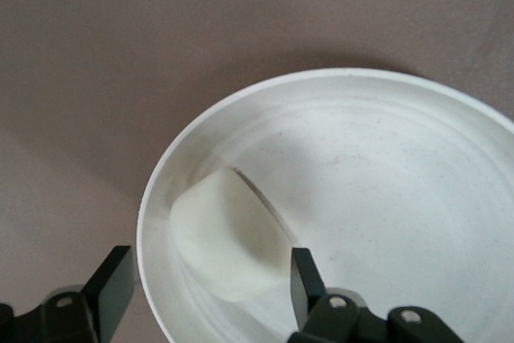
Prompt: Give me the width of the bun at (226,239), please. Answer in a sentence.
Response: The bun at (226,239) is approximately 65 millimetres in width.

Prompt: How much distance lies between the plate at (386,191) and the bun at (226,239), point to point? Answer in a sentence.
Response: The distance from the plate at (386,191) to the bun at (226,239) is 79 millimetres.

Prompt: Camera-to-plate at (386,191) range? Answer in a sentence.
Response: From the lens, the plate at (386,191) is about 172 millimetres away.

